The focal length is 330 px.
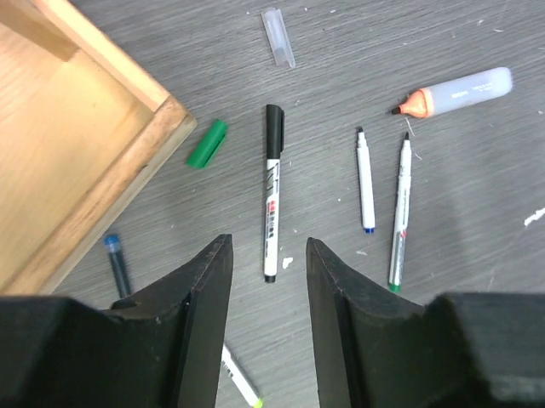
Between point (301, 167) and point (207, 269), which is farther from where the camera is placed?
point (301, 167)

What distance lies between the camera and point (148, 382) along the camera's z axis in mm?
61

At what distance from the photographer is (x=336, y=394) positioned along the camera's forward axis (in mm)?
92

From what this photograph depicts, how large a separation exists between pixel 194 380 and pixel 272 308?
0.200m

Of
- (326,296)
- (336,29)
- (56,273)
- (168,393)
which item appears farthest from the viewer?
(336,29)

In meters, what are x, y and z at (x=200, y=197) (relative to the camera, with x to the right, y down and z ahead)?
(-0.057, -0.006, 0.265)

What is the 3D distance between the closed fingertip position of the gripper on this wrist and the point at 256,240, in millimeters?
126

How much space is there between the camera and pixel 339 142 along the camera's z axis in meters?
0.273

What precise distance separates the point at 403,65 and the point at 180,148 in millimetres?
192

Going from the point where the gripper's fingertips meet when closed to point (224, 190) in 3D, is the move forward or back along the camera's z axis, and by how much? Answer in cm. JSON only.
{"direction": "forward", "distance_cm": 11.8}

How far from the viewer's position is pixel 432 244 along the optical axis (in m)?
0.294

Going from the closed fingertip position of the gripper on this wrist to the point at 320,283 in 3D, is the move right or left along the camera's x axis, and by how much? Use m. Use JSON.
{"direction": "right", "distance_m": 0.019}

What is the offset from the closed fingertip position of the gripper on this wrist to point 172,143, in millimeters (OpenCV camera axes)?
(-66, -59, 77)

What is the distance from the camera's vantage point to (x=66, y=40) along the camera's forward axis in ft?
0.713

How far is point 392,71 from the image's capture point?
0.272m

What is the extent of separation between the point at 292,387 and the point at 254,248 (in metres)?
0.131

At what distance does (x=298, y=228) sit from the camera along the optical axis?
27.8 centimetres

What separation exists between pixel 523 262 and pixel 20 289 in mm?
403

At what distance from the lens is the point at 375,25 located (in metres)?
0.266

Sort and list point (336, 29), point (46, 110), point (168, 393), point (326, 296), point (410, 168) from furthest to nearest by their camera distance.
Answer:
point (410, 168) → point (336, 29) → point (46, 110) → point (326, 296) → point (168, 393)

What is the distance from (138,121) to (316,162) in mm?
140

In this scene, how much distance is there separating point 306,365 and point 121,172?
22.1 cm

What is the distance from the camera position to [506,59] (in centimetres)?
28.2

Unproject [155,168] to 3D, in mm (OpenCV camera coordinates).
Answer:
(-85, -26, 240)

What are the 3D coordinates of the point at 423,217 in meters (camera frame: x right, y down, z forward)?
(0.131, 0.010, 0.290)

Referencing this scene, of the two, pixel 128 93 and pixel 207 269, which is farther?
pixel 128 93
